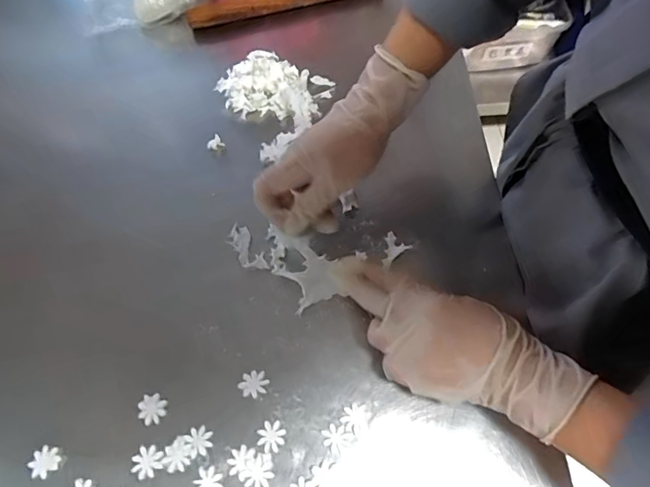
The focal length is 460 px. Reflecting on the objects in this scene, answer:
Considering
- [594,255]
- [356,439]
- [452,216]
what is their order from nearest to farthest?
[594,255], [356,439], [452,216]

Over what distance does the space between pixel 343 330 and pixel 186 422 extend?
13.7cm

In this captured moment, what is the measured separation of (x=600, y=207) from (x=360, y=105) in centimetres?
16.6

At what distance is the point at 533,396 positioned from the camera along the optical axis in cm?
28.1

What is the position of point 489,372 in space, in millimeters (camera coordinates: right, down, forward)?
(107, 84, 296)

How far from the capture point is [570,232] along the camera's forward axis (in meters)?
0.293

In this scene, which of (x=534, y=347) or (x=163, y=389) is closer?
(x=534, y=347)

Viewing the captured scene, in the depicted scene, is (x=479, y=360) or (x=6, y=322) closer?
(x=479, y=360)

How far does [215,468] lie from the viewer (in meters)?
0.325

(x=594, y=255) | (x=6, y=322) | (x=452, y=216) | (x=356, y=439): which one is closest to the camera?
(x=594, y=255)

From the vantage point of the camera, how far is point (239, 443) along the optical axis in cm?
33.2

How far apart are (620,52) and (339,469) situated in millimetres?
293

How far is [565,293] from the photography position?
1.008 ft

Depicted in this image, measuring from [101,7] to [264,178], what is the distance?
1.282 ft

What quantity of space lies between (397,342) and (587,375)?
11.8cm

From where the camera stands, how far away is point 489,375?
296 mm

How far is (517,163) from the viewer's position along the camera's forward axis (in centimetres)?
34.3

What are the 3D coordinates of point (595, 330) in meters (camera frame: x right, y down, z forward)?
(0.174, 0.056, 0.293)

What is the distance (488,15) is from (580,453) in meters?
0.274

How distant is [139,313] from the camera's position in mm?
632

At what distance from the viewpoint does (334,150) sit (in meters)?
0.322

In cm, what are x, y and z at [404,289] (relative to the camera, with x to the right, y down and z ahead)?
(5.8, 3.3, 33.2)

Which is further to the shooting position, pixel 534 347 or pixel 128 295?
pixel 128 295
